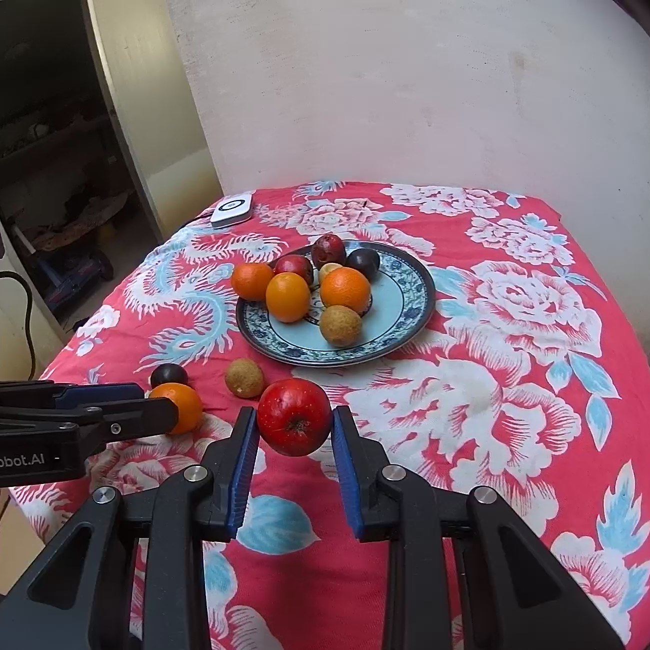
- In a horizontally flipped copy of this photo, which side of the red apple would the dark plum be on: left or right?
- Right.
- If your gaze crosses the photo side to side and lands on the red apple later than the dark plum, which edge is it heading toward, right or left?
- Right.
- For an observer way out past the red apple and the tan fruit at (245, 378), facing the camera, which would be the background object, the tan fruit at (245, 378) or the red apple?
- The red apple.
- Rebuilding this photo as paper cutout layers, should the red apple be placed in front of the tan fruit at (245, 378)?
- Yes.
